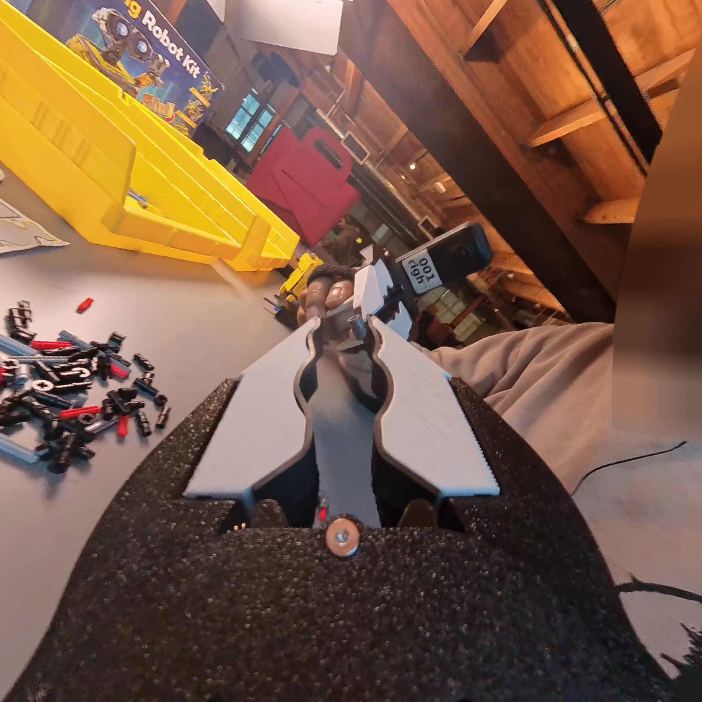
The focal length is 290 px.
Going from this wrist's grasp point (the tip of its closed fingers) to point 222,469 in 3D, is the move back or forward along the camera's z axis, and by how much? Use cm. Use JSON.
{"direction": "back", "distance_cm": 8.5}

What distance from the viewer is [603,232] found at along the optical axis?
3823 millimetres

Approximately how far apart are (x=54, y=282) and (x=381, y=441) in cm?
26.9

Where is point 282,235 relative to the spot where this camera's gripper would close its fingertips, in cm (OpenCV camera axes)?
(-15.5, -24.7, 51.3)

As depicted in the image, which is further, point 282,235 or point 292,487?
point 282,235

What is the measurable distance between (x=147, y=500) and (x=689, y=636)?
11.76 inches

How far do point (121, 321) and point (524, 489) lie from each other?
0.904 ft

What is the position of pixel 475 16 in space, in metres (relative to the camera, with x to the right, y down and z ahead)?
(1.256, -3.384, 2.981)

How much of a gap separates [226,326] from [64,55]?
0.402m

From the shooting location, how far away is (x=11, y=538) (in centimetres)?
10.7

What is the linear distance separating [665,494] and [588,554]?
0.851 ft

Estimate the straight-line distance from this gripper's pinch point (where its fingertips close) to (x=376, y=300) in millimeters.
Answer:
48

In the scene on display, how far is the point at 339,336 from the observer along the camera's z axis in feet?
0.801

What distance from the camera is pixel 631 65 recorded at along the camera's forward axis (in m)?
2.389

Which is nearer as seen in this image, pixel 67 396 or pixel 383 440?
pixel 383 440

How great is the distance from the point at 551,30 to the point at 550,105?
2.429 feet

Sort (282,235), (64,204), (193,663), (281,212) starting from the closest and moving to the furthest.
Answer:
(193,663)
(64,204)
(282,235)
(281,212)

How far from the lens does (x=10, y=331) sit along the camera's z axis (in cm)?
16.2

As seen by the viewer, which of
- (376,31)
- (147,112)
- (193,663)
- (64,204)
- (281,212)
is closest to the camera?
(193,663)

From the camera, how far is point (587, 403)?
0.985 feet

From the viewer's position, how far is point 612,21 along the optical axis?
88.12 inches

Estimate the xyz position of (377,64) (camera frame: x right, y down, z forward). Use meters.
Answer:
(0.302, -3.259, 3.351)

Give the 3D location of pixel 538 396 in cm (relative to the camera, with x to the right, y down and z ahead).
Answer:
(21.2, 5.2, 33.4)

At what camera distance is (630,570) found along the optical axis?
20.3cm

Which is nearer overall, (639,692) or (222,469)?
(639,692)

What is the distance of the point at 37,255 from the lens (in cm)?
21.9

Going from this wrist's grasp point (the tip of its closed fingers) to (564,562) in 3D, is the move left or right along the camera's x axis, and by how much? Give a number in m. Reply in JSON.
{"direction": "right", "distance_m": 0.038}
